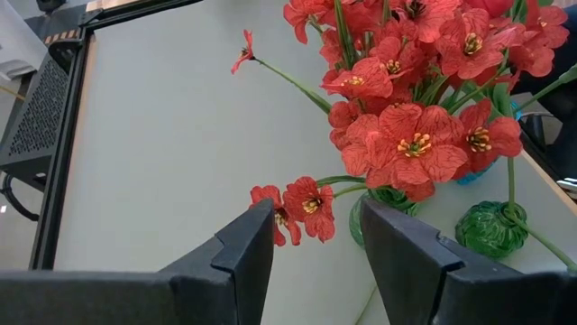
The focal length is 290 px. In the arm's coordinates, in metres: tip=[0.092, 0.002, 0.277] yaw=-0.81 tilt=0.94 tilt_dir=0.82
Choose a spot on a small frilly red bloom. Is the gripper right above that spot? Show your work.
Small frilly red bloom: pixel (307, 201)
Where the gripper would land: (319, 315)
Offset right in the image ≈ -0.005 m
Offset up in the image ≈ 0.017 m
Image right, in the arm's axes = (cos(yaw), sin(yaw)) = (cos(-0.81), sin(-0.81)) = (0.689, -0.724)
Image up, in the arm's axes = (-sin(yaw), cos(yaw)) = (0.724, 0.689)
Move = offset right × image right + offset up × image up = -0.005 × (0.689, -0.724) + 0.017 × (0.724, 0.689) = (0.009, 0.015) m
New position = tip + move = (0.092, 0.002) + (0.009, 0.015) = (0.101, 0.017) m
Length of the move = √(0.009² + 0.015²) = 0.017 m
Lined up (within 0.02 m)? 0.017 < 0.02, so yes
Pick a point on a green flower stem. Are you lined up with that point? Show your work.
Green flower stem: pixel (313, 96)
Where the gripper would land: (319, 315)
Offset right in the image ≈ 0.003 m
Offset up in the image ≈ 0.127 m
Image right, in the arm's axes = (cos(yaw), sin(yaw)) = (cos(-0.81), sin(-0.81)) = (0.689, -0.724)
Image up, in the arm's axes = (-sin(yaw), cos(yaw)) = (0.724, 0.689)
Move = offset right × image right + offset up × image up = 0.003 × (0.689, -0.724) + 0.127 × (0.724, 0.689) = (0.094, 0.085) m
New position = tip + move = (0.092, 0.002) + (0.094, 0.085) = (0.186, 0.087) m
Length of the move = √(0.094² + 0.085²) = 0.127 m
Lined up (within 0.02 m)? 0.127 ≥ 0.02, so no
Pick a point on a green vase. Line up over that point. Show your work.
Green vase: pixel (488, 233)
Where the gripper would land: (319, 315)
Offset right in the image ≈ 0.195 m
Offset up in the image ≈ 0.074 m
Image right, in the arm's axes = (cos(yaw), sin(yaw)) = (cos(-0.81), sin(-0.81)) = (0.689, -0.724)
Image up, in the arm's axes = (-sin(yaw), cos(yaw)) = (0.724, 0.689)
Move = offset right × image right + offset up × image up = 0.195 × (0.689, -0.724) + 0.074 × (0.724, 0.689) = (0.188, -0.090) m
New position = tip + move = (0.092, 0.002) + (0.188, -0.090) = (0.280, -0.088) m
Length of the move = √(0.188² + (-0.090)²) = 0.208 m
Already lined up (within 0.02 m)? 0.208 ≥ 0.02, so no
